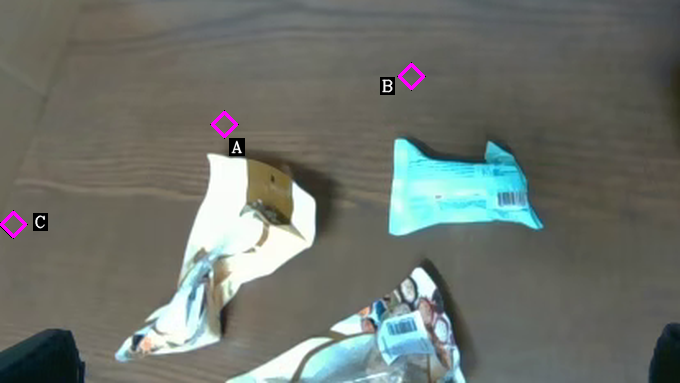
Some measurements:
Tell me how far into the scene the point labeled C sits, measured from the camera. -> roughly 25.1 inches
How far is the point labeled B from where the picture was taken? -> roughly 21.2 inches
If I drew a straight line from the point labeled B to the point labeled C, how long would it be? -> roughly 19.7 inches
